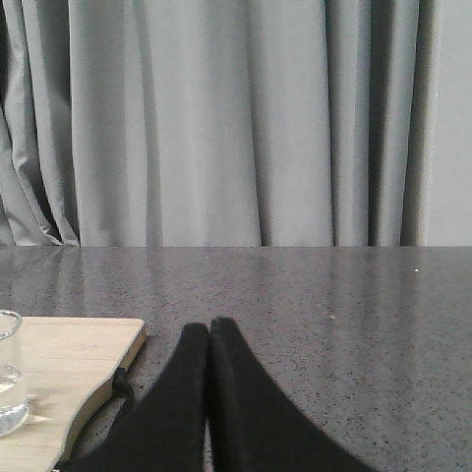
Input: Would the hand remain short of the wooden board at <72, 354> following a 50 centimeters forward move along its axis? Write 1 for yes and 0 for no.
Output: 0
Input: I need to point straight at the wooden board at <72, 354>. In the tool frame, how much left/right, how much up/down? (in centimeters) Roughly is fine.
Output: Go 11 centimeters to the left and 15 centimeters down.
